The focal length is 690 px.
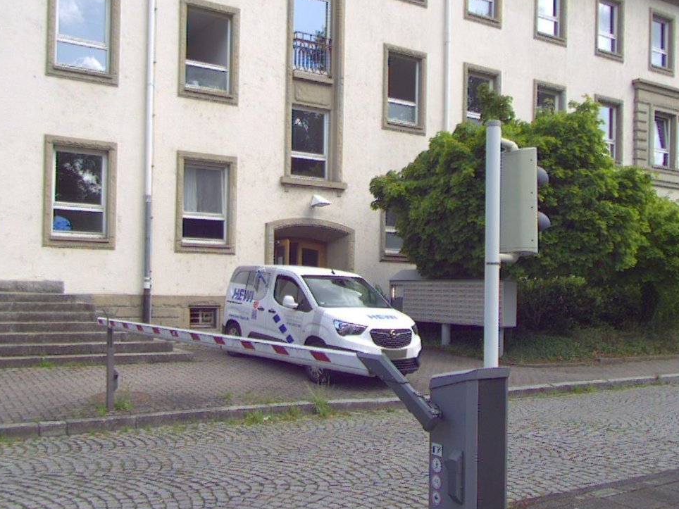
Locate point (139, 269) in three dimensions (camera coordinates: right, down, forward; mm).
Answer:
(-4522, 333, 15275)

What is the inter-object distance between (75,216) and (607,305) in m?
14.3

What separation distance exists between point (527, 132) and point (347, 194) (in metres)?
5.56

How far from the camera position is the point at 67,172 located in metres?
18.9

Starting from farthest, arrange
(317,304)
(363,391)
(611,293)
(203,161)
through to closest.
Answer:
(611,293), (203,161), (317,304), (363,391)

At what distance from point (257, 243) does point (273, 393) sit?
7.90m

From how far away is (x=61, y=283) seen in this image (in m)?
14.3

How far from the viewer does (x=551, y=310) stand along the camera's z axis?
21164mm

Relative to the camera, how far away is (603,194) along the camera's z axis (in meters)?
15.1

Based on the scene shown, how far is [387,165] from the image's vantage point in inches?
759

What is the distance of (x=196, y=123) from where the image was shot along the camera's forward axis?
16.2 metres

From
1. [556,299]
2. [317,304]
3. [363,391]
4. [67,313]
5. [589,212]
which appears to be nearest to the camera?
[363,391]

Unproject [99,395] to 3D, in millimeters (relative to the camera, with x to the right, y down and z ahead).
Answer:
(-2989, 1681, 8374)

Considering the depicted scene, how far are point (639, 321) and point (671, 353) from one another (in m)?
1.66

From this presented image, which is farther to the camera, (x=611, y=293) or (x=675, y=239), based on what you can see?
(x=611, y=293)

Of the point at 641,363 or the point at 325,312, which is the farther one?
the point at 641,363

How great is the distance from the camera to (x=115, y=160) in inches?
593

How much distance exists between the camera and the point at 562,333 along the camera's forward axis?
16854 mm

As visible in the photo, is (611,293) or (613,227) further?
(611,293)

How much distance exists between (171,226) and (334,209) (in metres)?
4.57

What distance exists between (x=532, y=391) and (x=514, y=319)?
601 cm

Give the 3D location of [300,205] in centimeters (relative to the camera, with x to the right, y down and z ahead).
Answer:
(-103, -119, 1777)

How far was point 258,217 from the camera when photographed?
17.1m
